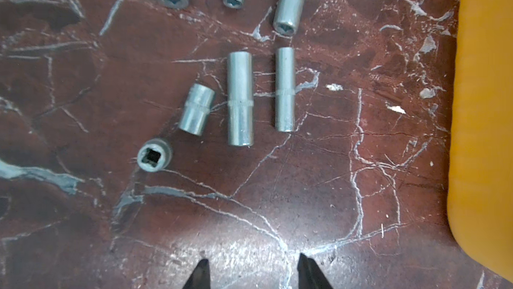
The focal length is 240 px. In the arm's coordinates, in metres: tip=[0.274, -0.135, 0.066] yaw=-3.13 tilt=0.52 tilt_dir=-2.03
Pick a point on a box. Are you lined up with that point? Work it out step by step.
Box: pixel (510, 102)
Going straight down, the gripper lands at: (233, 219)
Offset right in the image ≈ 0.142 m
Offset up in the image ≈ 0.063 m
Image right, in the arm's axes = (cos(yaw), sin(yaw)) = (cos(-3.13), sin(-3.13)) = (-1.000, -0.012)
Image up, in the arm's axes = (-sin(yaw), cos(yaw)) = (0.012, -1.000)
Move = offset right * image right + offset up * image up = 0.142 * (-1.000, -0.012) + 0.063 * (0.012, -1.000) = (-0.141, -0.065) m
Target = tip + move = (0.274, -0.135) + (-0.141, -0.065) = (0.133, -0.200) m
Length of the move = sqrt((-0.141)^2 + (-0.065)^2) = 0.155 m
Lined up (within 0.02 m)? 0.155 >= 0.02, so no
